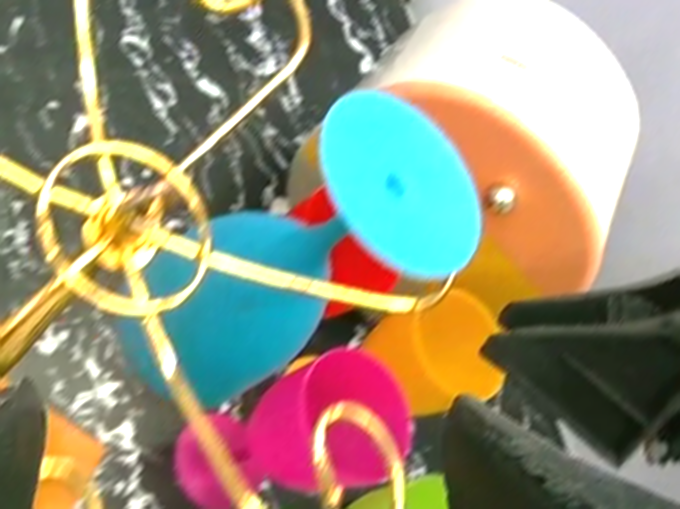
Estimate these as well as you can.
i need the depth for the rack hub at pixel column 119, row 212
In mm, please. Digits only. 242
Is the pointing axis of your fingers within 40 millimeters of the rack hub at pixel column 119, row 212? no
